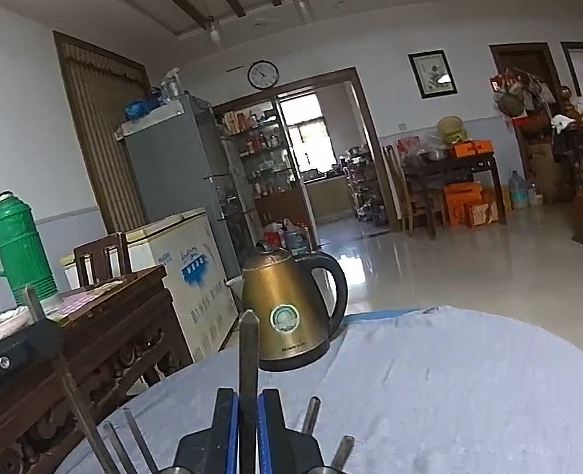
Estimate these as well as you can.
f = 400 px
[INFO] the point at column 556, row 103 z distance from camera (metres): 4.04
[INFO] estimated depth of the point at column 424, row 419 (metres): 0.46
[INFO] d(the point at column 212, row 321, the point at column 556, row 103) (metres): 4.83
[INFO] line length the point at column 224, row 339 to the point at column 428, row 160 (metres): 2.78
[INFO] measured depth of the point at column 428, row 160 (metres): 3.94
[INFO] straight-line distance the point at column 424, row 419 to the point at column 147, row 135 (metres): 3.00
